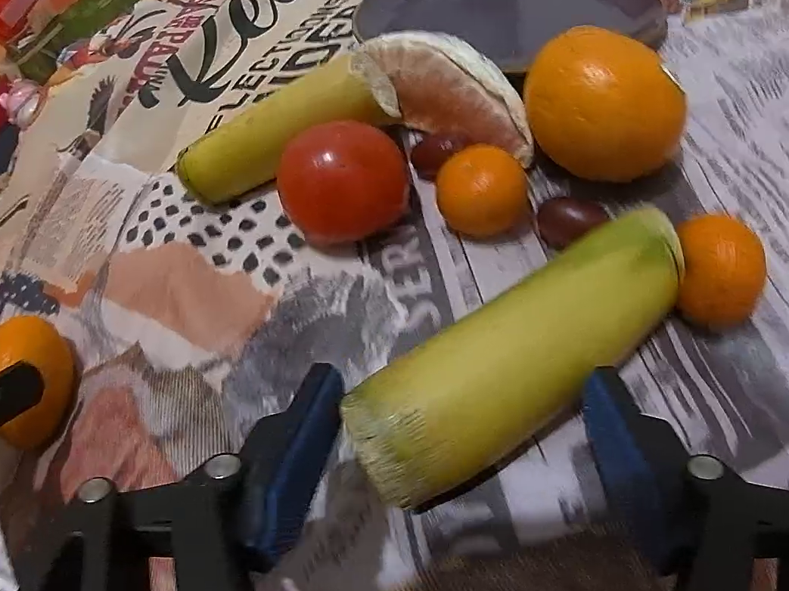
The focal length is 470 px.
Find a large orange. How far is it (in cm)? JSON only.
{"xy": [602, 103], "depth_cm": 15.2}
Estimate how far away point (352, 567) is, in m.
0.10
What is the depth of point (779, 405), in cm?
12.0
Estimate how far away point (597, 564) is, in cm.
9.9
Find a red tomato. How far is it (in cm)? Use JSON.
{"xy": [342, 174], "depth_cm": 15.6}
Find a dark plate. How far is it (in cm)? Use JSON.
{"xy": [505, 4], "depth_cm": 27.5}
